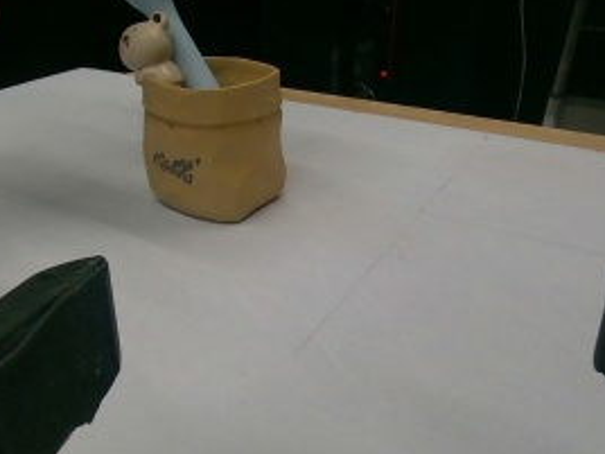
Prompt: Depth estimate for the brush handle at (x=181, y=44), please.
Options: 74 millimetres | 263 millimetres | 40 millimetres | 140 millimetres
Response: 263 millimetres

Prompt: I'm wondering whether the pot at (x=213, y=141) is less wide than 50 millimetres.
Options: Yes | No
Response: No

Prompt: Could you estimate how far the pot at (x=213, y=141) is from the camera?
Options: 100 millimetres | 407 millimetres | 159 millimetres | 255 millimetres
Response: 255 millimetres

